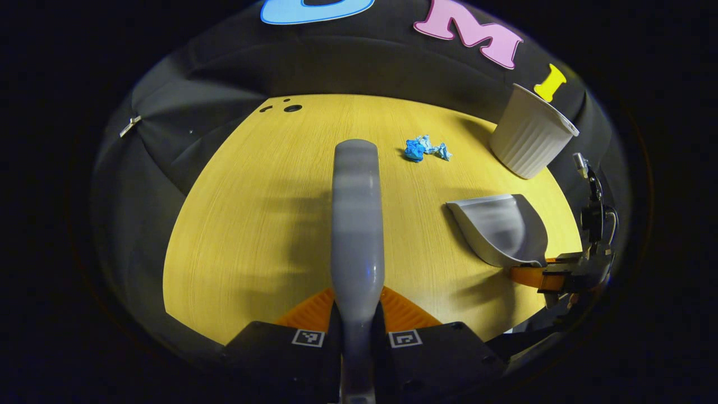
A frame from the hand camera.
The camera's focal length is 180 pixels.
<question>Any idea how far the desk seen at (252, 224) is from the broom seen at (357, 224) in centimetres? Number only.</question>
<answer>19.3</answer>
<question>What's the distance to the desk seen at (252, 224) from the camera position in centimetres? Number only.</question>
<answer>22.6</answer>
<question>Which sits in front relative to the camera, the broom seen at (357, 224) or point (321, 168)?</question>
<answer>broom seen at (357, 224)</answer>
<question>Can you see whether point (255, 234) or point (399, 178) is farther from the camera?</question>
<answer>point (399, 178)</answer>
